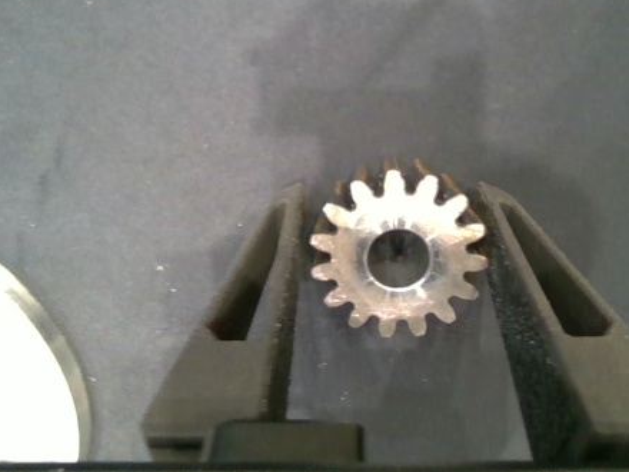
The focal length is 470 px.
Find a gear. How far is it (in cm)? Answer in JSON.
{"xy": [400, 218], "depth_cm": 11.2}
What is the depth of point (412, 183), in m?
0.118
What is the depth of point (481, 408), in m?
0.150
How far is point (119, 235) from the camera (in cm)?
14.0
